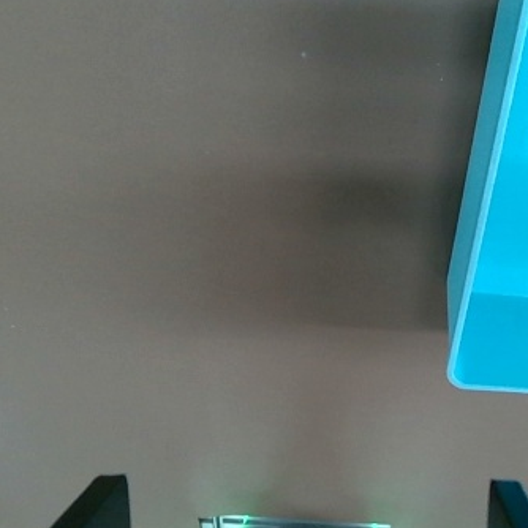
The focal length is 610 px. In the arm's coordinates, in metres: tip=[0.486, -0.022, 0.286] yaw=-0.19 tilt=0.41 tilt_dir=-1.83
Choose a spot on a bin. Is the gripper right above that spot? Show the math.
Bin: at (486, 207)
Where the gripper would land: (345, 148)
Error right in the image ≈ 0.079 m
Error up in the image ≈ -0.001 m
Image right, in the arm's axes = (cos(yaw), sin(yaw)) = (cos(-0.19), sin(-0.19)) = (0.982, -0.189)
Image up, in the arm's axes = (-sin(yaw), cos(yaw)) = (0.189, 0.982)
Move = error right × image right + error up × image up = 0.079 × (0.982, -0.189) + (-0.001) × (0.189, 0.982) = (0.077, -0.016) m
New position = tip + move = (0.486, -0.022) + (0.077, -0.016) = (0.563, -0.038) m
Length of the move = √(0.077² + (-0.016)²) = 0.079 m
Lined up (within 0.02 m)? 0.079 ≥ 0.02, so no
